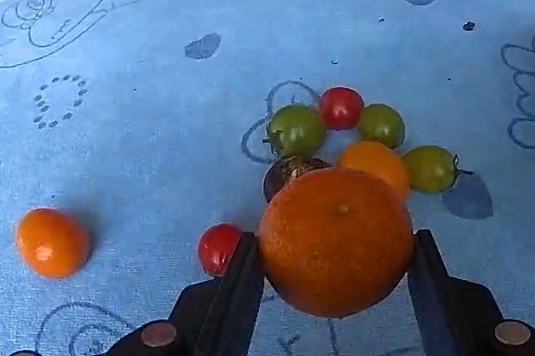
Does the red tomato at (218, 242) fall short of being as close to the camera as the mandarin at (333, 232)?

Yes

If a cursor that belongs on the mandarin at (333, 232) sat on the red tomato at (218, 242) instead, which way would it be off, right or left?

Left

Horizontally speaking, is the red tomato at (218, 242) between the mandarin at (333, 232) and the left edge of the image?

Yes

If the red tomato at (218, 242) were moved to exactly where the mandarin at (333, 232) is, would it look bigger in the photo?

Yes

